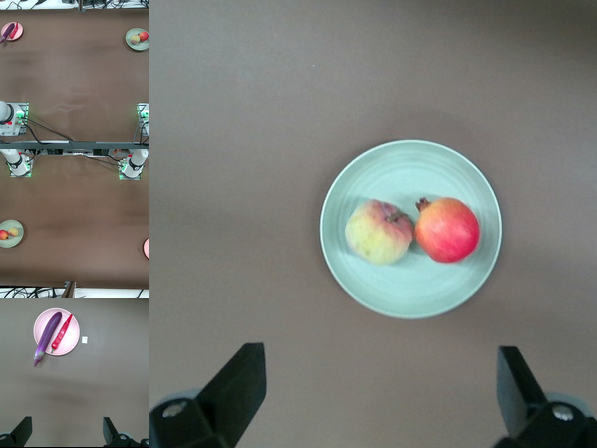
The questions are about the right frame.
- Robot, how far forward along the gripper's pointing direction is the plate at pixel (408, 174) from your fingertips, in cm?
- 34.8 centimetres more.
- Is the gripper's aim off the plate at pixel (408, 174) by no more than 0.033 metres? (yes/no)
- no
